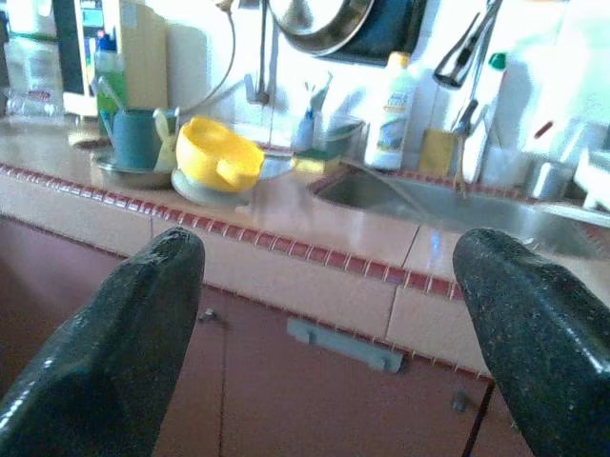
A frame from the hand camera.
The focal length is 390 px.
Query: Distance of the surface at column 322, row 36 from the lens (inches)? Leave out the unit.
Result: 31.3
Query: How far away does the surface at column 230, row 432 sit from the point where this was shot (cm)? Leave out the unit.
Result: 60.4
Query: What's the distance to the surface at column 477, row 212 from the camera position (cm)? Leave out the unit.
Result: 75.0
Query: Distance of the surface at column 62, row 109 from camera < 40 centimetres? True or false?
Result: False
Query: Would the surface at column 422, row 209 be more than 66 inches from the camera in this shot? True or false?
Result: False
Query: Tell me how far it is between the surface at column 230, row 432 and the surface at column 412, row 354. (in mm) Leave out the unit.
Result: 386
